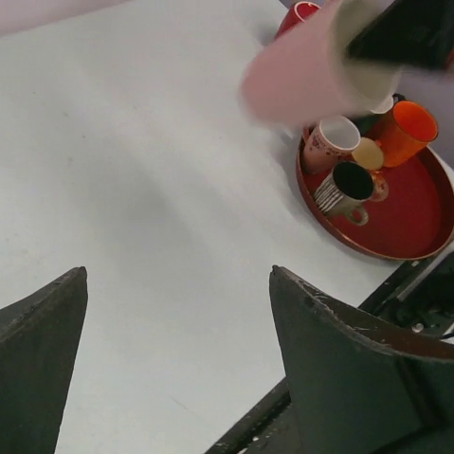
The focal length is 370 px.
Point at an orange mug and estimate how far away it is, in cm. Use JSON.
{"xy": [408, 127], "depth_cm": 62.9}
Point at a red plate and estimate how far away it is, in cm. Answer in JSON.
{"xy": [410, 225], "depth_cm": 63.3}
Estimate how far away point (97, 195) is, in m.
0.537
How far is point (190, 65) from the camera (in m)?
0.686
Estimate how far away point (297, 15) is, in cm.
68.8
